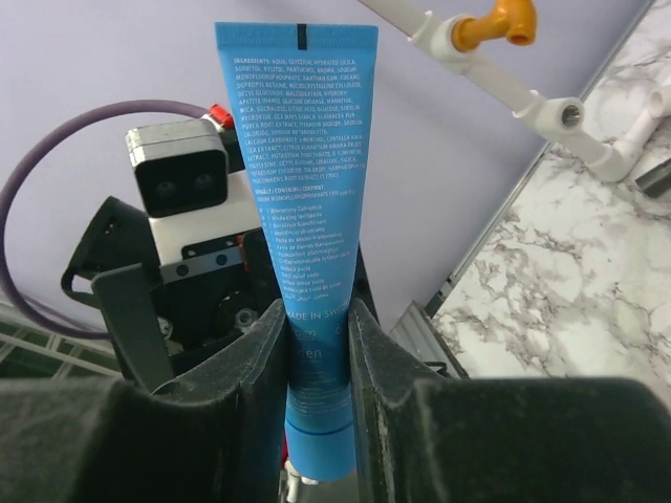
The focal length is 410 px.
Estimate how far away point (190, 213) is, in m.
0.211
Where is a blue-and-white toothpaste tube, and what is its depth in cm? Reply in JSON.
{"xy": [299, 79], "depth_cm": 10.6}
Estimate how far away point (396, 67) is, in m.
0.633
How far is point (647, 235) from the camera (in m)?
0.453
